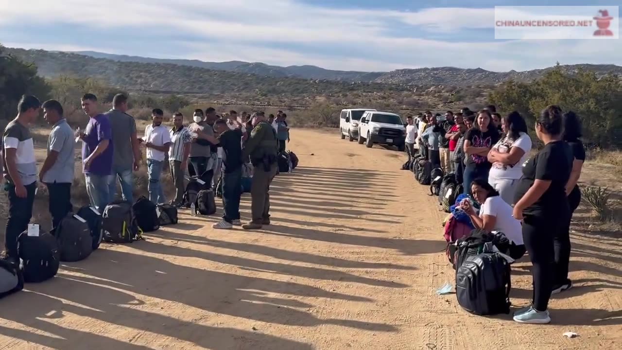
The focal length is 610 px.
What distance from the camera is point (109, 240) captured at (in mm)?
8359

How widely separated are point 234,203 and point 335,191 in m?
5.01

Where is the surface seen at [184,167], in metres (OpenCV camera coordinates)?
(-2.28, -0.13, 10.97)

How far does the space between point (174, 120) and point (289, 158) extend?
7.03 metres

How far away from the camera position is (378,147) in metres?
28.1

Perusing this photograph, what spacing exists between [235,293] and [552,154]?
133 inches

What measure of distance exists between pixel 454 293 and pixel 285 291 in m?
1.77

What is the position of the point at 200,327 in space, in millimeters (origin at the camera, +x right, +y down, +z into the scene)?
(-968, 1340, 5355)

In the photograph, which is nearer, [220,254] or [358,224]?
[220,254]

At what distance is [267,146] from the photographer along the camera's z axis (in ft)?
30.9

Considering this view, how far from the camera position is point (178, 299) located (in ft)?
20.0

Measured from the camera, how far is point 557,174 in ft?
16.8

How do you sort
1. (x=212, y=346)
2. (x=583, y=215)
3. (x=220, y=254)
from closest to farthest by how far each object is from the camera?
(x=212, y=346)
(x=220, y=254)
(x=583, y=215)

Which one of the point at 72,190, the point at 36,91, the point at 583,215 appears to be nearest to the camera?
the point at 583,215

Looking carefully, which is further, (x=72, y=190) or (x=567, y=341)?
(x=72, y=190)

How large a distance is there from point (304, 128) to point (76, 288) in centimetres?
3738

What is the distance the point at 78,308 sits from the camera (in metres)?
5.74

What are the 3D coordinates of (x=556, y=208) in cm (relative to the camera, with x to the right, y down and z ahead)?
(212, 29, 526)

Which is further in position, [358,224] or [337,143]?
[337,143]

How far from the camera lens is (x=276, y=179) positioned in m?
16.0

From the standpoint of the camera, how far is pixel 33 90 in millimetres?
26953

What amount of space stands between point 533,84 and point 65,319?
26.9 m

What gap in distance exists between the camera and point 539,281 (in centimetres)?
538
